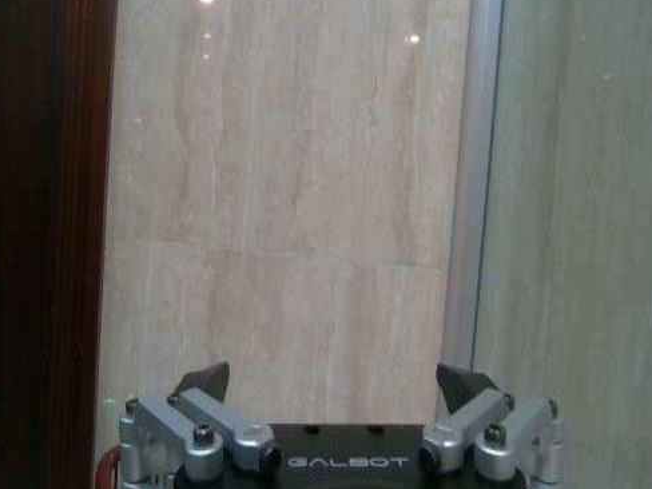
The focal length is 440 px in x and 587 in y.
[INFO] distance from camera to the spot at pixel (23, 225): 636 mm.
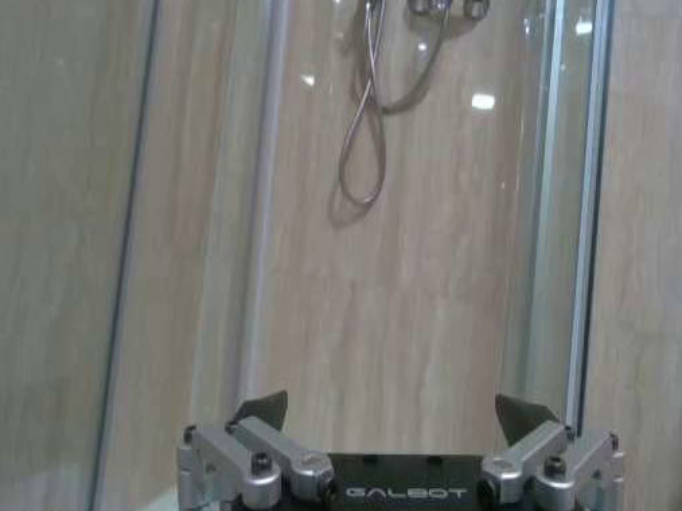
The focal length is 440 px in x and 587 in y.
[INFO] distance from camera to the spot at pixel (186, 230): 1062 mm.
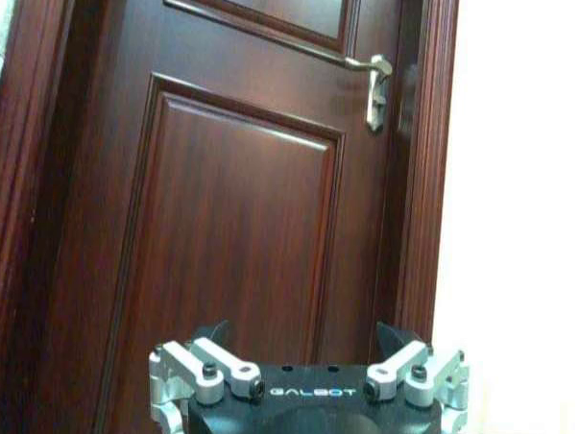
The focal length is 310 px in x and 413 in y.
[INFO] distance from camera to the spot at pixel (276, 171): 747 mm.
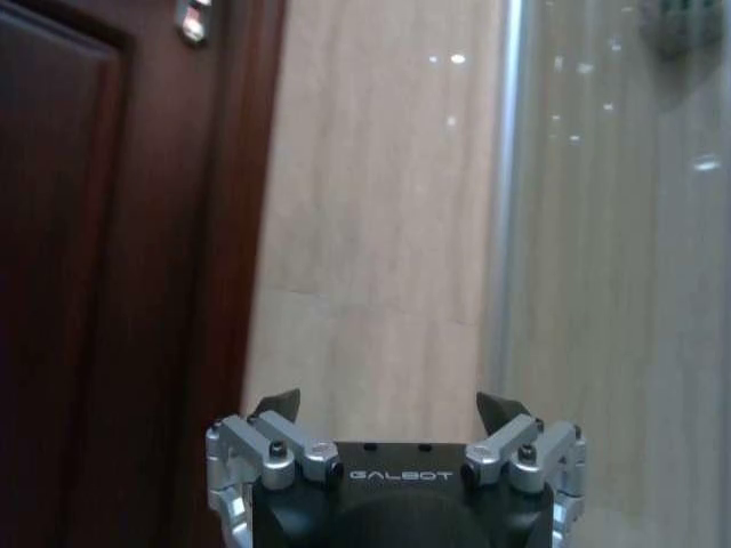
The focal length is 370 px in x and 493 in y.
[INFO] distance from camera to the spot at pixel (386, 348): 669 mm.
